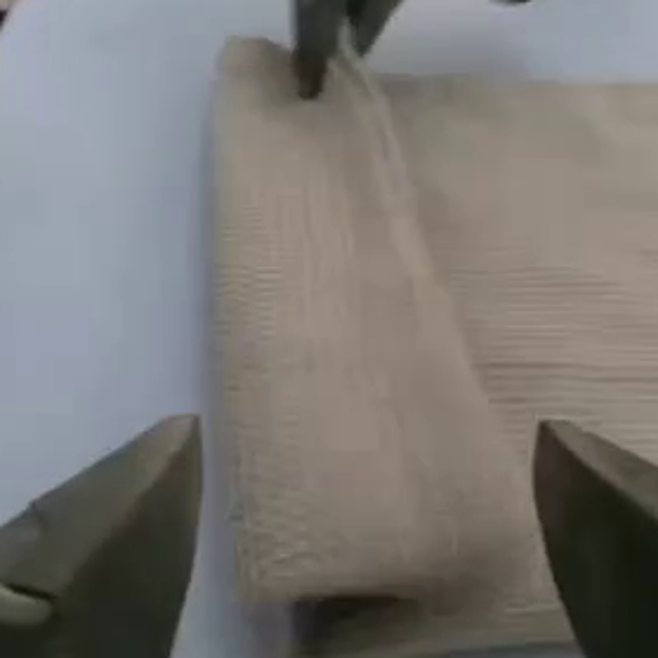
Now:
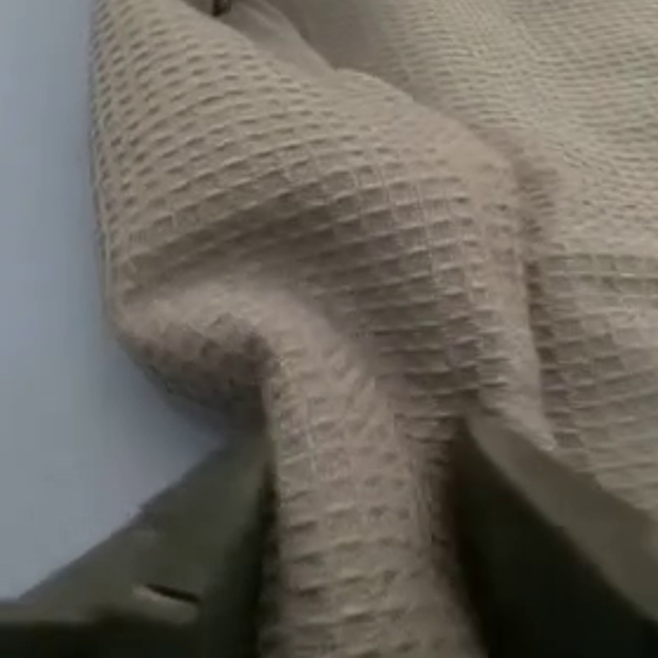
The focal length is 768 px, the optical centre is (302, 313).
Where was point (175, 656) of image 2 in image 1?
on the gripper
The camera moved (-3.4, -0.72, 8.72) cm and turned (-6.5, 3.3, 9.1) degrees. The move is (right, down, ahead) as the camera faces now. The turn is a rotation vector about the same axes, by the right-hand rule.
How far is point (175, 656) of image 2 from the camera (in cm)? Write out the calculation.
In image 1: it moves with the camera, so can't triangulate
Depth by eye: about 5.0 cm
